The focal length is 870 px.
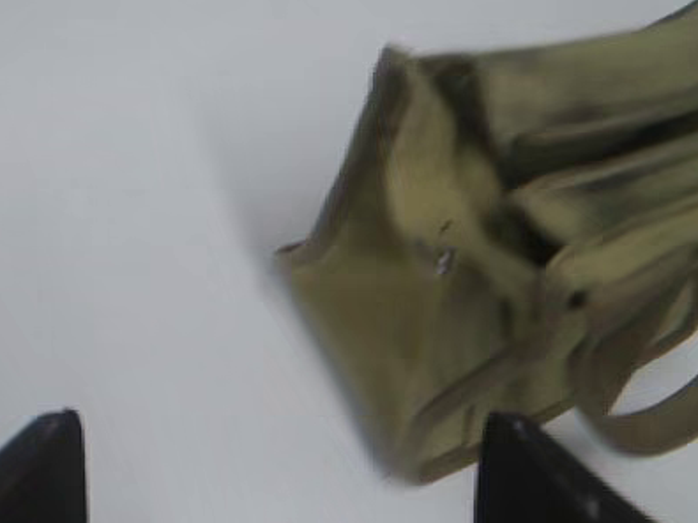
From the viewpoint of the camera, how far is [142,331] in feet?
1.524

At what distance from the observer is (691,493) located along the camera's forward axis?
49.3 centimetres

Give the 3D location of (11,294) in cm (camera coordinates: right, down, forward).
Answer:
(-18.2, 1.8, 45.7)

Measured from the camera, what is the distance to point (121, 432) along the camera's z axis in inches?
17.18

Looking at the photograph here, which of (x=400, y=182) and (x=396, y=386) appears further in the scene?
(x=396, y=386)

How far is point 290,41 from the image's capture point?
0.589 metres

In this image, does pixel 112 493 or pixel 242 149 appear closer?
pixel 112 493

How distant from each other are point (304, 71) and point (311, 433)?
9.80 inches

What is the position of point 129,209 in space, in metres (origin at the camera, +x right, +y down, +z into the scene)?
(-0.128, -0.031, 0.499)

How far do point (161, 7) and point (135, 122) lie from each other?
0.100 m

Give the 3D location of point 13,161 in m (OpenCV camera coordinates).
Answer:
(-0.197, -0.059, 0.496)

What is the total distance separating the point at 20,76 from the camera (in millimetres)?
527

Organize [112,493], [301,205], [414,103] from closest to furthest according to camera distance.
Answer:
[414,103] < [112,493] < [301,205]

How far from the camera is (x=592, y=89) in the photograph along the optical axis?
34.8 cm

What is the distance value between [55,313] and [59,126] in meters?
0.126

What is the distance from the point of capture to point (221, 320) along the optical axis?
47.9cm

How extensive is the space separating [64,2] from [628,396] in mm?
428

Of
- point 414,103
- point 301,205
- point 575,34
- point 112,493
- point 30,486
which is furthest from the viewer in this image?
point 575,34

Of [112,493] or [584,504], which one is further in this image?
[112,493]

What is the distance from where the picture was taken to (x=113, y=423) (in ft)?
1.435

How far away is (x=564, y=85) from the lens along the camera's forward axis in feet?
1.133

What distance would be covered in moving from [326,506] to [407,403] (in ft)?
0.229

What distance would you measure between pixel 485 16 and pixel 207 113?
0.230m
